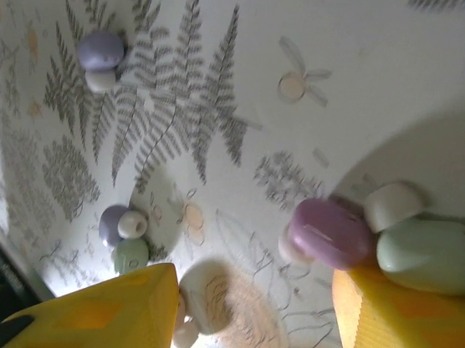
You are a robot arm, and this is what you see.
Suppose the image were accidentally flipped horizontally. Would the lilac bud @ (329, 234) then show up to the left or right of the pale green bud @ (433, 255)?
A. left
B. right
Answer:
B. right
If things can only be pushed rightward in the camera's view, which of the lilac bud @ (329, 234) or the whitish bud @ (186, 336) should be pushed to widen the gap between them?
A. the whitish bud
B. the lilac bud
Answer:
B. the lilac bud
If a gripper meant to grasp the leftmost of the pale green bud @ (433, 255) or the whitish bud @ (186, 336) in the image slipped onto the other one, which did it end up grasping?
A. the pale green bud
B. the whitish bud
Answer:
A. the pale green bud
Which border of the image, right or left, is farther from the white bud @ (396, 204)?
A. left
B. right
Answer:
A. left
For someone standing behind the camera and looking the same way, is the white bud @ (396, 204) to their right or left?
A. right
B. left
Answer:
A. right
